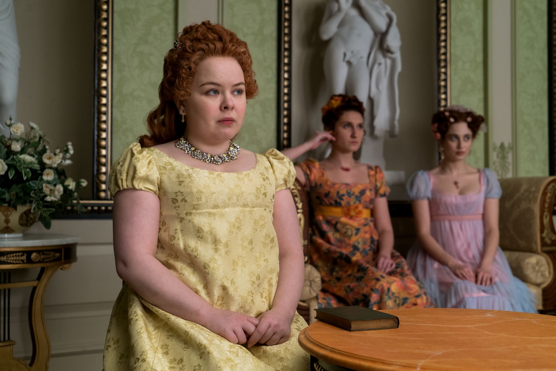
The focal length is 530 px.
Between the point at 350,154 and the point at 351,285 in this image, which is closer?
the point at 351,285

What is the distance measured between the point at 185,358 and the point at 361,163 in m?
2.26

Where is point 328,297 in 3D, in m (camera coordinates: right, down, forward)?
(0.26, 0.59, 2.78)

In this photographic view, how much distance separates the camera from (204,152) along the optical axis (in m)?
1.57

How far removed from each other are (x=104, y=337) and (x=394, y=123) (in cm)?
241

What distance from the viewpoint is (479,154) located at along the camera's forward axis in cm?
418

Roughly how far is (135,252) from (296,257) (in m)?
0.50

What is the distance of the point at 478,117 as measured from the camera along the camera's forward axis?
3402mm

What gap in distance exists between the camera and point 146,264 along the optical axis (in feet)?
4.58

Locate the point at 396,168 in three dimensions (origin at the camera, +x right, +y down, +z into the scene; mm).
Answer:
(909, -127, 4098)

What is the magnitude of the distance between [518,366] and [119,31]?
2935mm

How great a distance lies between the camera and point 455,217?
3.28 meters

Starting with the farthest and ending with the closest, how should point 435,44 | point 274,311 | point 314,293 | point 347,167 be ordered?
point 435,44
point 347,167
point 314,293
point 274,311

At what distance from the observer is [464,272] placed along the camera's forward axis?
300 cm

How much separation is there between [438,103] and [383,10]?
0.84 m

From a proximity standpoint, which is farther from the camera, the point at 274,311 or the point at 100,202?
the point at 100,202

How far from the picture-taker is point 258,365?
4.25 feet

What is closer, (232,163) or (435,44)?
(232,163)

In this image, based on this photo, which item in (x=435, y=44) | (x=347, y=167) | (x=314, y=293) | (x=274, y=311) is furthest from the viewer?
(x=435, y=44)

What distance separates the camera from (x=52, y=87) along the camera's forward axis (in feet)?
10.9

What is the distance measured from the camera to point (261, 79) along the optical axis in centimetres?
359

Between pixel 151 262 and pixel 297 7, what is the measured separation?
2.86 metres

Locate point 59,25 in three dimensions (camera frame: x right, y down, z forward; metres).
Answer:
(-1.38, -1.01, 3.36)
